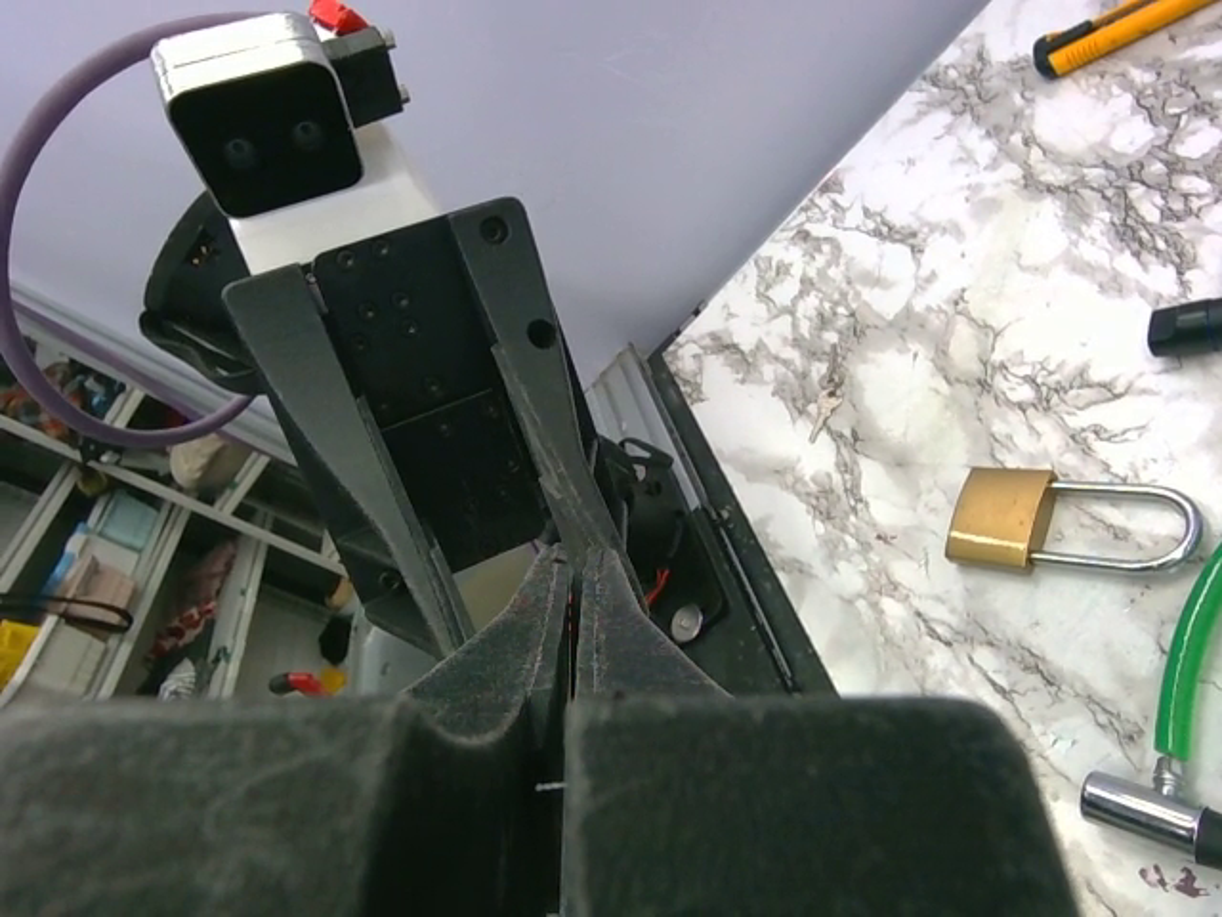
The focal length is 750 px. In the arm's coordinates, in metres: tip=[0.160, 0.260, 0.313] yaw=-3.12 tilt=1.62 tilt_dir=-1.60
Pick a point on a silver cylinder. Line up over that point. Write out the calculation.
Silver cylinder: pixel (1131, 807)
Going straight down, the gripper lands at: (1135, 870)
Error right in the picture ≈ 0.014 m
Error up in the picture ≈ 0.015 m
Picture right, in the arm's axes = (cos(yaw), sin(yaw)) = (cos(-3.12), sin(-3.12)) = (-1.000, -0.022)
Picture up, in the arm's axes = (-sin(yaw), cos(yaw)) = (0.022, -1.000)
Move = error right * picture right + error up * picture up = 0.014 * (-1.000, -0.022) + 0.015 * (0.022, -1.000) = (-0.014, -0.015) m
Goal = tip + move = (0.160, 0.260) + (-0.014, -0.015) = (0.146, 0.245) m
Length of the move = sqrt((-0.014)^2 + (-0.015)^2) = 0.021 m
Lined up before moving (within 0.02 m)? 0.021 >= 0.02, so no
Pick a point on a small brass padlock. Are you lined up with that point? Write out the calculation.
Small brass padlock: pixel (1003, 511)
Going straight down, the gripper lands at: (1135, 870)
Error right in the picture ≈ 0.018 m (measured parallel to the ground, though from here the point appears left of the landing spot)
Error up in the picture ≈ 0.168 m
Picture right, in the arm's axes = (cos(yaw), sin(yaw)) = (cos(-3.12), sin(-3.12)) = (-1.000, -0.022)
Picture up, in the arm's axes = (-sin(yaw), cos(yaw)) = (0.022, -1.000)
Move = error right * picture right + error up * picture up = 0.018 * (-1.000, -0.022) + 0.168 * (0.022, -1.000) = (-0.014, -0.168) m
Goal = tip + move = (0.160, 0.260) + (-0.014, -0.168) = (0.146, 0.092) m
Length of the move = sqrt((-0.014)^2 + (-0.168)^2) = 0.169 m
Lined up (within 0.02 m)? 0.169 >= 0.02, so no
